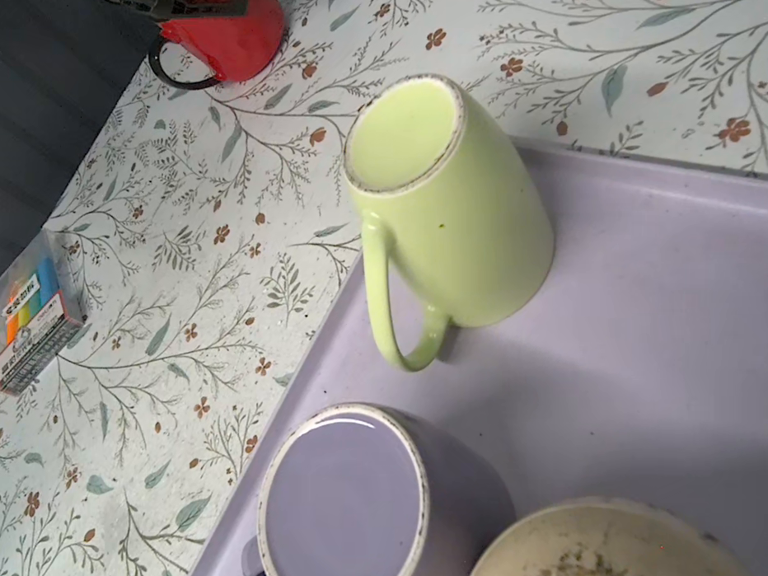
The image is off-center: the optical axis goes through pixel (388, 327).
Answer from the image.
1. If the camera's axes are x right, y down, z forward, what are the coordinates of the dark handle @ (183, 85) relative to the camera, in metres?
(-0.180, -0.222, 0.546)
